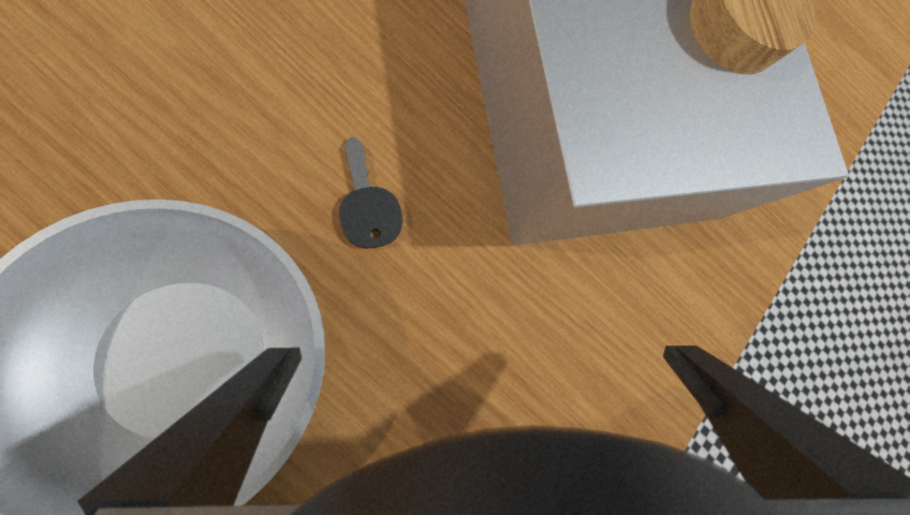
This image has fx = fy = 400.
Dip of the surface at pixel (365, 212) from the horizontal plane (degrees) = 0
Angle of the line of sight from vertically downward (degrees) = 16
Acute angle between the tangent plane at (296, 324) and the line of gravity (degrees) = 50
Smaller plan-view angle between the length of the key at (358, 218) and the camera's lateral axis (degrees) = 75
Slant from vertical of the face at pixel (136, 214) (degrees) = 9
